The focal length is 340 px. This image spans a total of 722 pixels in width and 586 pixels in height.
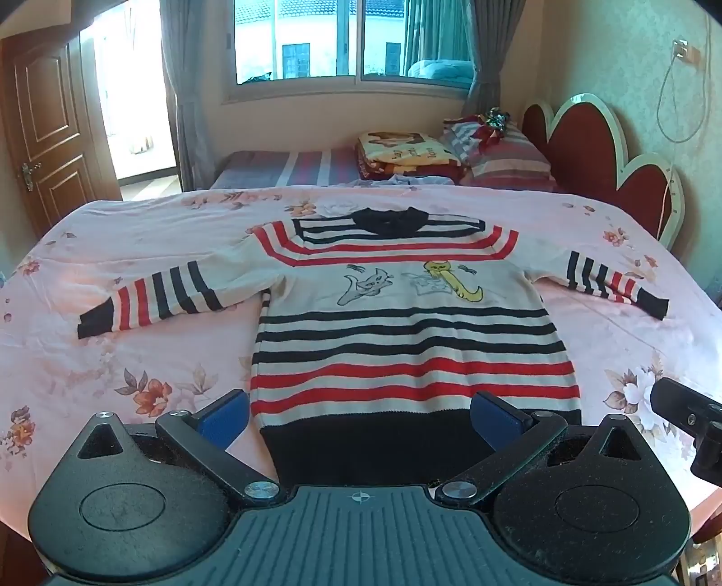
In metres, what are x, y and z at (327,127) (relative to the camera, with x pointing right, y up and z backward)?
(-0.222, 1.164, -1.886)

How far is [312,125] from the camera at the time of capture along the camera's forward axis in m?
1.874

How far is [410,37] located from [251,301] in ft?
8.158

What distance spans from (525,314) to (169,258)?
0.646 meters

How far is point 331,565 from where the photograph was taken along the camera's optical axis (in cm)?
4.2

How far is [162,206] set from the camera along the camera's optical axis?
29.46 inches

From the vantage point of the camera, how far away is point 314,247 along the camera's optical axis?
0.591 meters

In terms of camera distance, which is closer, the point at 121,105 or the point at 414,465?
the point at 414,465

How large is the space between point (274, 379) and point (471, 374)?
235 millimetres

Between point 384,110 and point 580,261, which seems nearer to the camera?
point 580,261

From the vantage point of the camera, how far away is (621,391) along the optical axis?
14.06 inches

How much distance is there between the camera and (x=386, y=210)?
70.8cm

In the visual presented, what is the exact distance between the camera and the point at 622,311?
47.2 cm

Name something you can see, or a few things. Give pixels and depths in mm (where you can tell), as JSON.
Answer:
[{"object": "small striped sweater", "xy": [406, 334], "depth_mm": 439}, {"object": "folded blanket", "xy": [406, 151], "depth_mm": 1545}, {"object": "red scalloped headboard", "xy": [595, 149], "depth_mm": 1228}, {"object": "wooden door", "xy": [45, 131]}, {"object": "pink floral sheet", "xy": [136, 361], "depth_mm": 401}, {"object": "striped bed", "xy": [289, 169], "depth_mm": 1694}]

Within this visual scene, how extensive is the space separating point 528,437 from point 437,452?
27.0 centimetres

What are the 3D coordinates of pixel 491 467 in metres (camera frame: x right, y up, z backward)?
(0.030, -0.036, -0.069)

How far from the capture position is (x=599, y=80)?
1.113m

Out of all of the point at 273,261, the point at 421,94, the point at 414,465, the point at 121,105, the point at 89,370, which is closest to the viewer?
the point at 414,465
